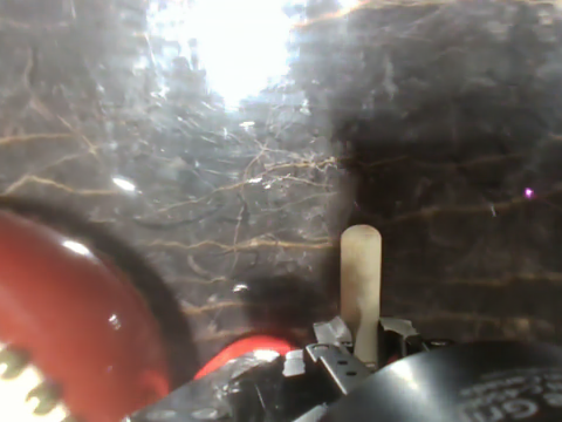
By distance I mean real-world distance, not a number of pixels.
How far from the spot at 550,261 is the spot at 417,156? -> 84 millimetres
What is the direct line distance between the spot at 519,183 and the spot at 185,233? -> 159 millimetres
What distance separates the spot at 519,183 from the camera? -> 248 millimetres
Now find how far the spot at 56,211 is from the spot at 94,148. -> 38 millimetres
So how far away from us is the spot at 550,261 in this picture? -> 258 millimetres
